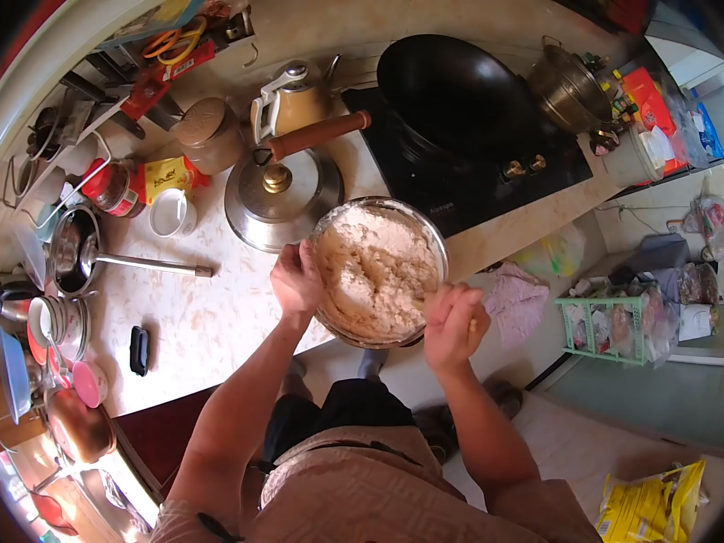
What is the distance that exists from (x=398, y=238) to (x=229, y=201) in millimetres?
322

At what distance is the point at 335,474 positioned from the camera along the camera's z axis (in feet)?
0.871

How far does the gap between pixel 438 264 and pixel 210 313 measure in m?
0.449

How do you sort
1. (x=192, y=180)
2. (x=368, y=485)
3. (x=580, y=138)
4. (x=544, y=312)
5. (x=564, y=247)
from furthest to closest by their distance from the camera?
(x=544, y=312)
(x=564, y=247)
(x=580, y=138)
(x=192, y=180)
(x=368, y=485)

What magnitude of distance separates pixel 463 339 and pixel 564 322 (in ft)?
4.117

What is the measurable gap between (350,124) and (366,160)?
0.643 ft

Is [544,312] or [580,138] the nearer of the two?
[580,138]

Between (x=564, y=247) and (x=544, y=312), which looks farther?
(x=544, y=312)

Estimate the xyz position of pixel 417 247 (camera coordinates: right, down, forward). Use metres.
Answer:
(0.095, -0.041, 0.474)

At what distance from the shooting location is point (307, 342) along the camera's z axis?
1.668 ft

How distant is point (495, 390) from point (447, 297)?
1.103 meters

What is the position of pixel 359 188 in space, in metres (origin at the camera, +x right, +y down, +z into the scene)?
(-0.005, -0.167, 0.545)

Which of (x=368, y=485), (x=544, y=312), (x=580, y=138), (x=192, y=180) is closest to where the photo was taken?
(x=368, y=485)

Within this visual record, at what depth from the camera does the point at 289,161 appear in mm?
556

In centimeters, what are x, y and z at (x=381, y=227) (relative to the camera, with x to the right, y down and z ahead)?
(3.1, -7.1, 44.1)

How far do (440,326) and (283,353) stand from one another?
0.204 metres

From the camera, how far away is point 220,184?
1.681ft

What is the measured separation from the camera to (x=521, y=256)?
1.192 meters

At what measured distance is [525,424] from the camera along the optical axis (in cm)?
78.2

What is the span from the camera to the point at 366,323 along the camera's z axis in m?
0.462

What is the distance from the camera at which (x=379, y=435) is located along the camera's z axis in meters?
0.429

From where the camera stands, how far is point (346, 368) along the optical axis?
1300mm

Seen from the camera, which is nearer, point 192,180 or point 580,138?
point 192,180
